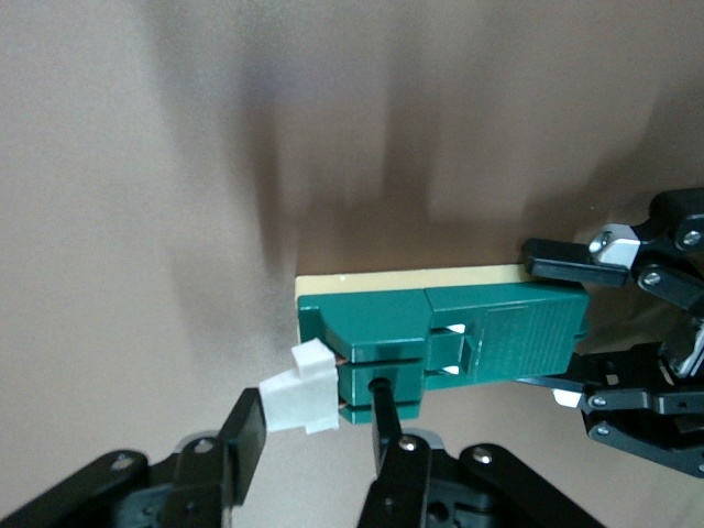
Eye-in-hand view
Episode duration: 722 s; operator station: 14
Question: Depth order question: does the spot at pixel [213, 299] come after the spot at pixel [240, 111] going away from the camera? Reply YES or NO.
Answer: YES

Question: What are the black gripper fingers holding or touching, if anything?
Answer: A green plastic object and a white piece

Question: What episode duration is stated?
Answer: 722 s

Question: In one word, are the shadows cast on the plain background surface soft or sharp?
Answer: Soft

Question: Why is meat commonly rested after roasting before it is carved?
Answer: Resting helps the meat retain its juices when it is carved.

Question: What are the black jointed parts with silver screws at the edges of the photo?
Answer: They are the fingers of robotic grippers.

